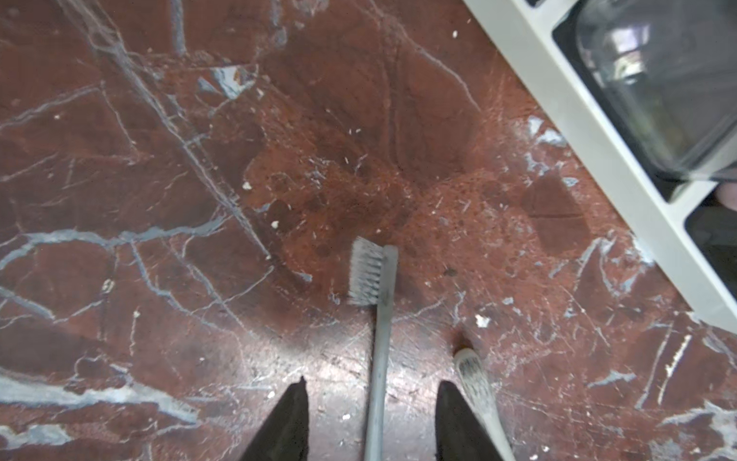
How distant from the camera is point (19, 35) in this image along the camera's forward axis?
98mm

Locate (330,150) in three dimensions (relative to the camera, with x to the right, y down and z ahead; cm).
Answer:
(-1.3, -2.7, 11.3)

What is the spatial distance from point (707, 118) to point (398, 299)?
0.383 feet

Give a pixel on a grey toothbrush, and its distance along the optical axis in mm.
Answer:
(377, 355), 127 mm

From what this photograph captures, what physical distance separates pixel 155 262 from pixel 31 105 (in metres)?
0.059

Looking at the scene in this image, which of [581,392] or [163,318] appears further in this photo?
[581,392]

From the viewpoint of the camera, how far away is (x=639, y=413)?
14.7 cm

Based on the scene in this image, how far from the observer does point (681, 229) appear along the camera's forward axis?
0.370ft

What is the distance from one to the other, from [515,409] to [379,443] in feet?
0.193

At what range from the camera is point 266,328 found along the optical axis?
0.122 metres

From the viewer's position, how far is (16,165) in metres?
0.105

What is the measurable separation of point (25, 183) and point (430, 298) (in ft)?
0.469

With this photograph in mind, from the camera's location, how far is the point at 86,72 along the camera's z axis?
102mm

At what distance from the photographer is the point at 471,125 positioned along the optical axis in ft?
0.383

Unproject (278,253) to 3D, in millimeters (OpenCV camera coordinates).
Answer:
(-33, 7, 118)

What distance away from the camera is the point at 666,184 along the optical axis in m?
0.111

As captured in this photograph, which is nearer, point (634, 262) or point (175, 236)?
point (175, 236)

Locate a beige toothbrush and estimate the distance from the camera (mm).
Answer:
(477, 378), 128 mm

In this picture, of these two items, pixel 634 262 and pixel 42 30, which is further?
pixel 634 262
